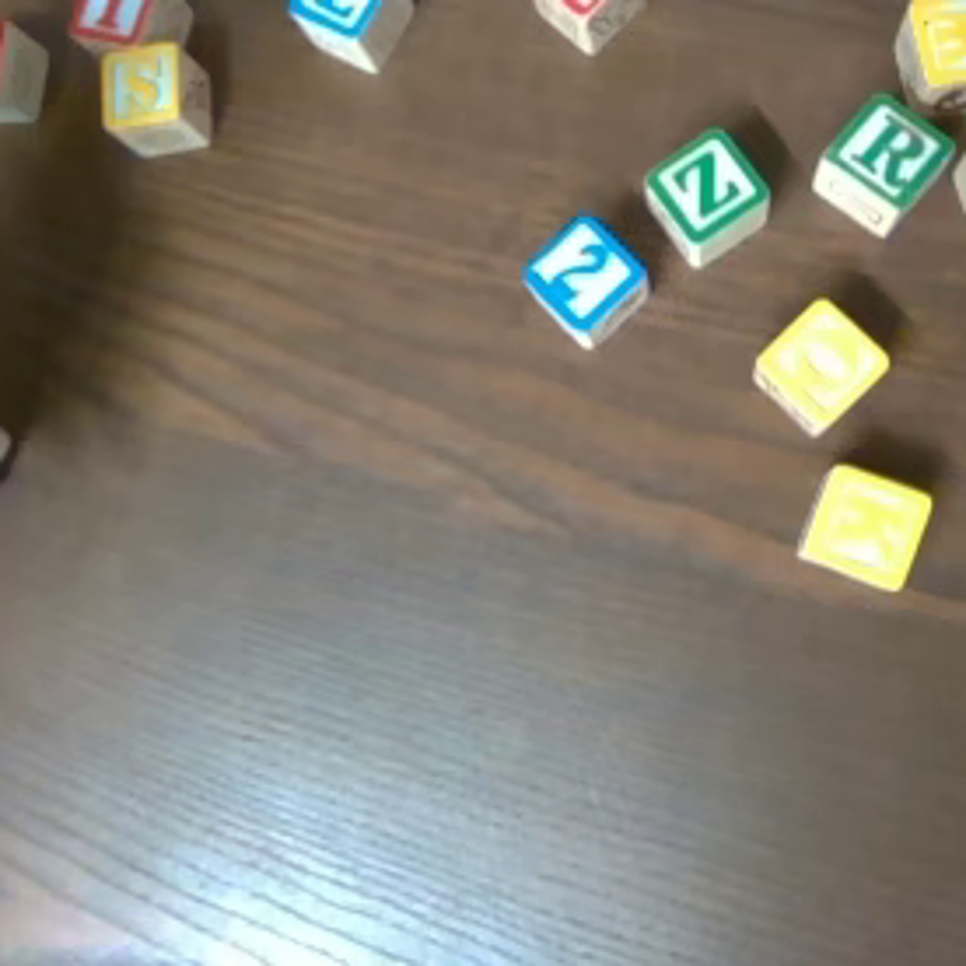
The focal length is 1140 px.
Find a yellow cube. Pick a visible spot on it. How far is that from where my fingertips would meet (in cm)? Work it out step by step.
Where the fingertips would meet: pixel (451, 810), depth: about 9.5 cm
Yellow cube: pixel (820, 365), depth: about 35.1 cm
Forward = object depth - fingertip depth = 35.1 - 9.5 = 25.6 cm
Right of the fingertips: about 11.4 cm
Down from the fingertips: about -4.3 cm
Straight-line distance = sqrt(forward^2 + right^2 + down^2) = sqrt(25.6^2 + 11.4^2 + (-4.3)^2) = 28.4 cm
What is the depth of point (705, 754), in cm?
36.9
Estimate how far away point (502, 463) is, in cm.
39.6
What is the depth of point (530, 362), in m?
0.399
